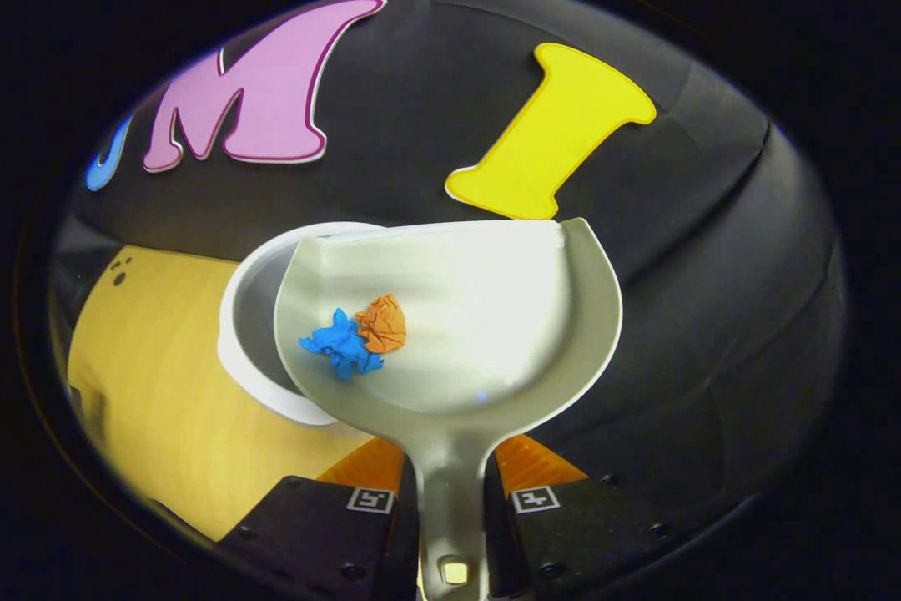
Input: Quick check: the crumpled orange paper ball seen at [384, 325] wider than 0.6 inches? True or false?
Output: True
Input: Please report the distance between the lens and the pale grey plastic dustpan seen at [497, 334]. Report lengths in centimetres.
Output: Roughly 15.5 centimetres
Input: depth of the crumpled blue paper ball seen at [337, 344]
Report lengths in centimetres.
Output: Roughly 15.1 centimetres
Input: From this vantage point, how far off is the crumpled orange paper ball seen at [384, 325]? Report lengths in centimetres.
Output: Roughly 15.9 centimetres
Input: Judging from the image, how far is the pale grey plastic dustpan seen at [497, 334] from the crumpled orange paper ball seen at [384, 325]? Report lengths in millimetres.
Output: Roughly 69 millimetres
